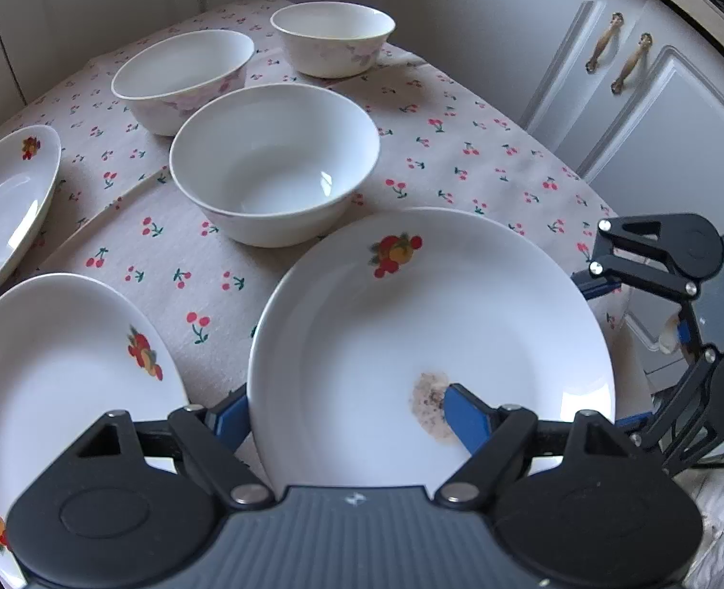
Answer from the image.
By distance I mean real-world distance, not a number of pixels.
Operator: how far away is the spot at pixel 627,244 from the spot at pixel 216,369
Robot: Approx. 23.7 centimetres
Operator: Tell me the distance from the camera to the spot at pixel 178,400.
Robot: Approx. 12.9 centimetres
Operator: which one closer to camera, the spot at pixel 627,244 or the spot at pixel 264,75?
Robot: The spot at pixel 627,244
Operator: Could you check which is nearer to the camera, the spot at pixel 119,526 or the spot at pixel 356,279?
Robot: The spot at pixel 119,526
